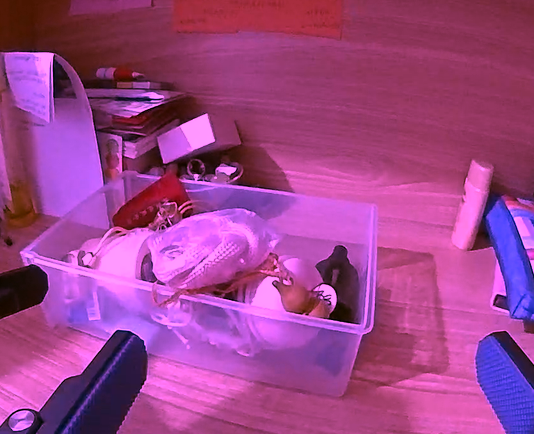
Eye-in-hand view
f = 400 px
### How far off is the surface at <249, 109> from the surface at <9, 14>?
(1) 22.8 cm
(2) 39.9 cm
(2) 39.9 cm

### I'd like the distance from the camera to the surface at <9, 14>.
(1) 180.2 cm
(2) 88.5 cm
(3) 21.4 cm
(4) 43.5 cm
(4) 43.5 cm

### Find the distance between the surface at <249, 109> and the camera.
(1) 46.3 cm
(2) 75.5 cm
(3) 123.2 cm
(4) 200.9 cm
(1) 46.3 cm

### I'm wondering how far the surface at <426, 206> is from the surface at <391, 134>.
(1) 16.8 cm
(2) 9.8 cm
(2) 9.8 cm

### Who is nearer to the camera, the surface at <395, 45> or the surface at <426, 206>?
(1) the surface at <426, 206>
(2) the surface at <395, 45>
(2) the surface at <395, 45>

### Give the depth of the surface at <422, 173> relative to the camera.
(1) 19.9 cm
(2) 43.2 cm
(2) 43.2 cm

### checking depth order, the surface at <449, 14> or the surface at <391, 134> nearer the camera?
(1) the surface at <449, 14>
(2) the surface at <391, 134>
(1) the surface at <449, 14>

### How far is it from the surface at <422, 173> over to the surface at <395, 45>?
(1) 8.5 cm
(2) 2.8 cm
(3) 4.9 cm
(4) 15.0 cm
(4) 15.0 cm

